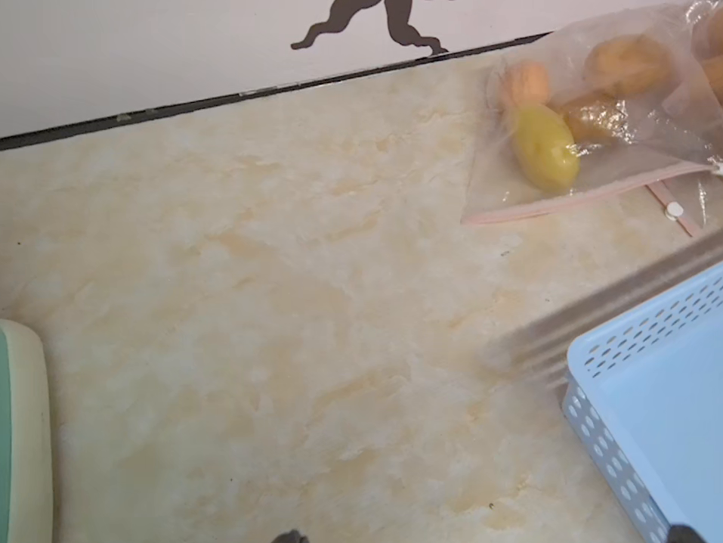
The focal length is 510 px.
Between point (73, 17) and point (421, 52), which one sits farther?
point (421, 52)

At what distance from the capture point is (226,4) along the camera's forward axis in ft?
1.902

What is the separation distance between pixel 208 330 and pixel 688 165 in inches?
17.61

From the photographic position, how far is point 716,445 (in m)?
0.324

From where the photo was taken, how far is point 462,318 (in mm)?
416

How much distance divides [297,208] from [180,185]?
0.115 metres

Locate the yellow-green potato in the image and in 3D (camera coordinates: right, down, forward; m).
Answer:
[543, 149], at (0.172, -0.108, 0.451)

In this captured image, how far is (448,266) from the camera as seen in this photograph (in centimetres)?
44.8

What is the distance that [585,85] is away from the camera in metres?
0.504

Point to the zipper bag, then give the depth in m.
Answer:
(648, 153), 0.461 m

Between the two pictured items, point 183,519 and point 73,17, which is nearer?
point 183,519

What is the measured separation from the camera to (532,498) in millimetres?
328

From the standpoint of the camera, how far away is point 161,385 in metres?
0.417

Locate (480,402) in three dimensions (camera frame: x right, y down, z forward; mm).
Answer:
(92, 93, 372)

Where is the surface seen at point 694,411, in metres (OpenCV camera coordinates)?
(0.254, 0.100, 0.341)

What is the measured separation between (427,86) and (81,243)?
37.6cm

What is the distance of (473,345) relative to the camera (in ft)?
1.314

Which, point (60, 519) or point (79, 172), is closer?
point (60, 519)

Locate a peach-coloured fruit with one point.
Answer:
(524,85)

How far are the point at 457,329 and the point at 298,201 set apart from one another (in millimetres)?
201

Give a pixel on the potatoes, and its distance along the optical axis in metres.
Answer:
[618,66], 0.479 metres
